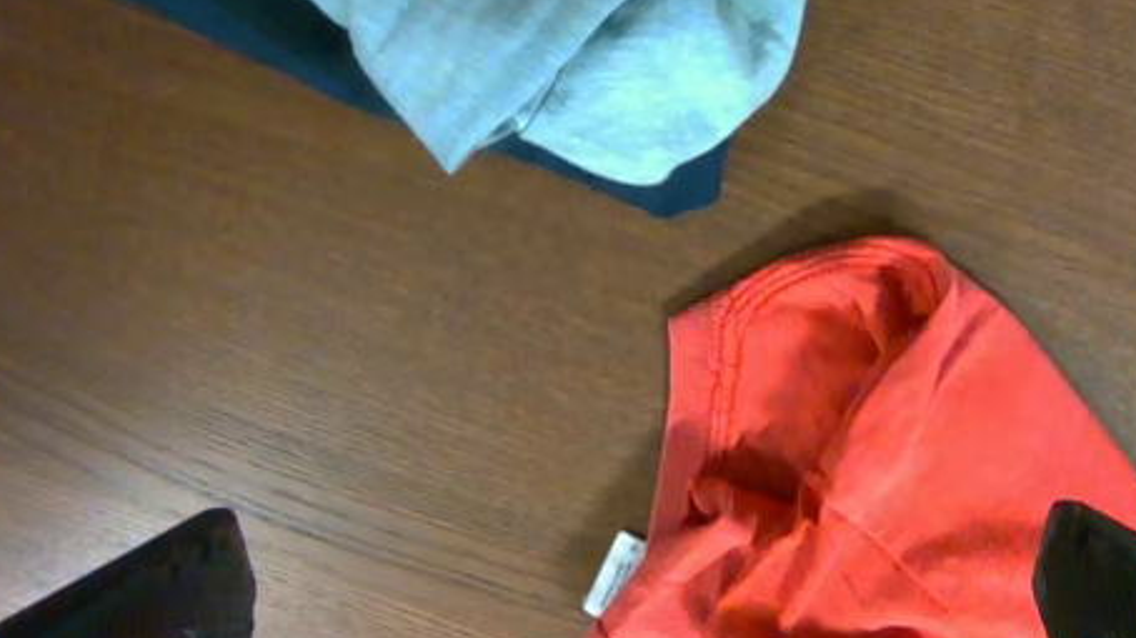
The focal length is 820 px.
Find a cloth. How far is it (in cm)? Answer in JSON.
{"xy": [884, 434], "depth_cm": 25.8}
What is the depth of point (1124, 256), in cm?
26.9
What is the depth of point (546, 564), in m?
0.292
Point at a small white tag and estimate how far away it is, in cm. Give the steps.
Location: (629, 546)
Edges: (595, 615), (634, 537)
Span in pixels = sqrt((634 - 595)^2 + (615 - 537)^2) = 87 px
Actual span: about 3.2 cm
Distance from the camera = focal length * actual span / span in pixels = 820 * 3.2 / 87 = 30.2 cm
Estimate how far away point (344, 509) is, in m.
0.296
